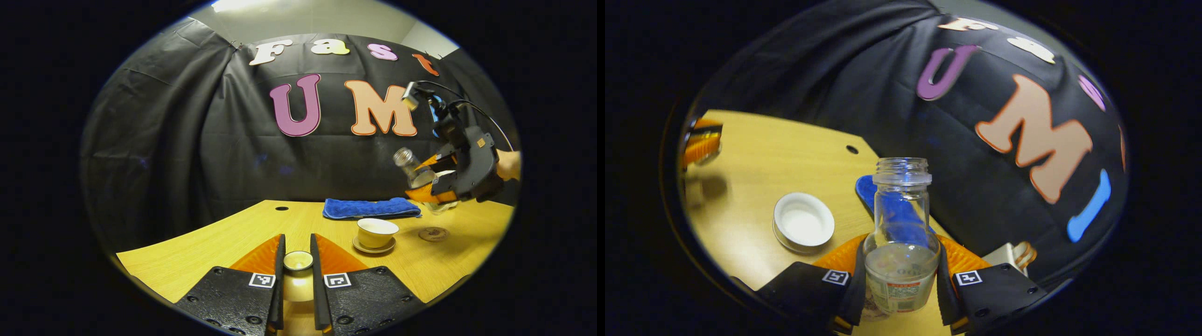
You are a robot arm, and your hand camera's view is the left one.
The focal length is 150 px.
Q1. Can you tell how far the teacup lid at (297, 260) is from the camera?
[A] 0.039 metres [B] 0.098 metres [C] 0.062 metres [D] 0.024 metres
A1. [B] 0.098 metres

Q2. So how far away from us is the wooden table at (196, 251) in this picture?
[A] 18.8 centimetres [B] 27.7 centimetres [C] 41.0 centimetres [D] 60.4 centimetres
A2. [A] 18.8 centimetres

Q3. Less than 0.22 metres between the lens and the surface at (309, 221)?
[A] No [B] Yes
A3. [A] No

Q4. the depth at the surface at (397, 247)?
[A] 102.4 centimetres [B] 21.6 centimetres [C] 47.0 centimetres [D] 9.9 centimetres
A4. [B] 21.6 centimetres

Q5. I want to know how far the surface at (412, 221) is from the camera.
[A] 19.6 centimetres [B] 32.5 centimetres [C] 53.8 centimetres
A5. [B] 32.5 centimetres

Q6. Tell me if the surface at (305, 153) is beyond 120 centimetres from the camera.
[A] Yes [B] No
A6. [B] No

